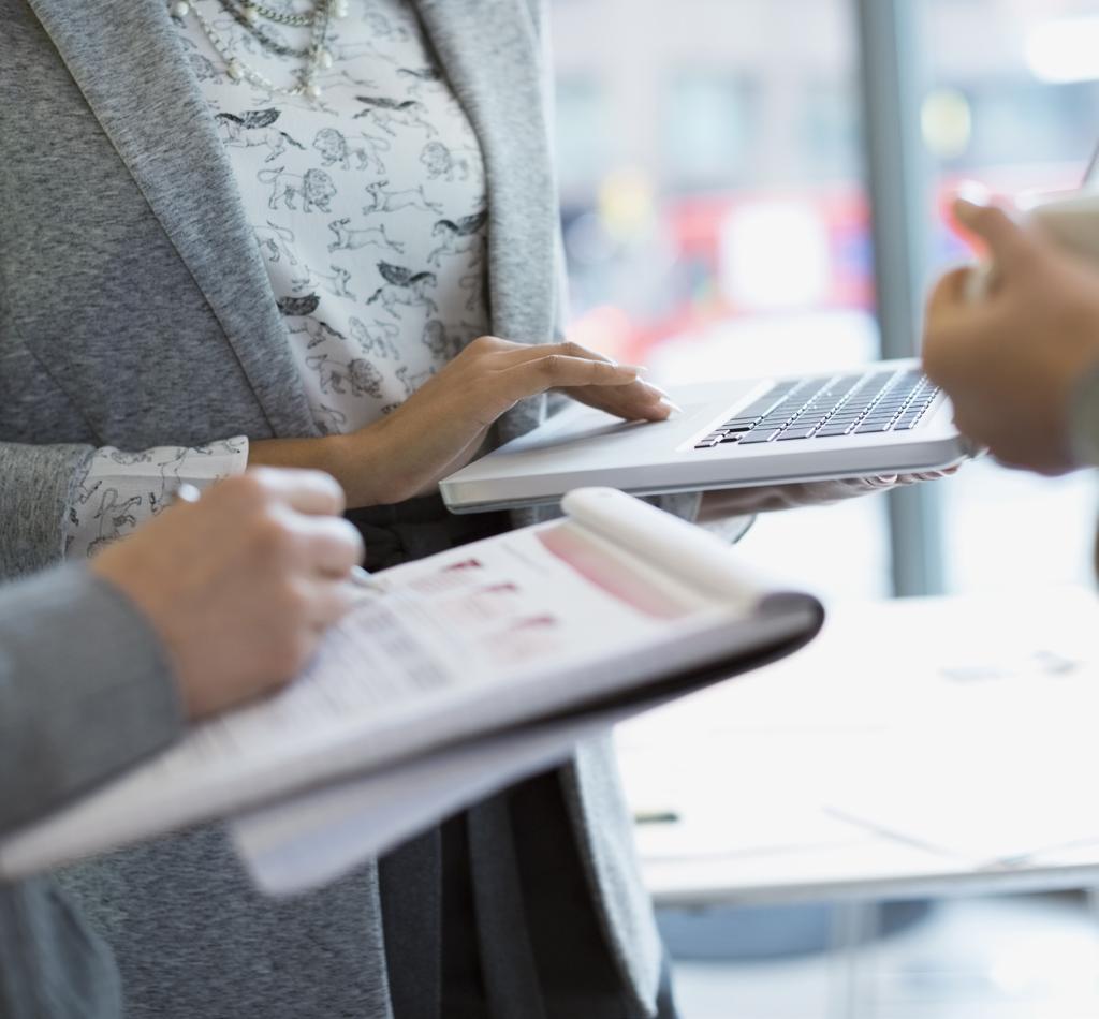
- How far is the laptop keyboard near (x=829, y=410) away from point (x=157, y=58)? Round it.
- My estimate is 34 centimetres.
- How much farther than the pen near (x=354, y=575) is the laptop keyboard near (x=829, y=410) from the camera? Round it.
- 20 centimetres behind.
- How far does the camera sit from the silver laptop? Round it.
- It's about 94 centimetres away.
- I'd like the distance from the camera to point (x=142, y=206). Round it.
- The depth is 96 centimetres.
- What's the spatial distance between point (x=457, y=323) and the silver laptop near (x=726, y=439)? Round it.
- Roughly 19 centimetres in a straight line.
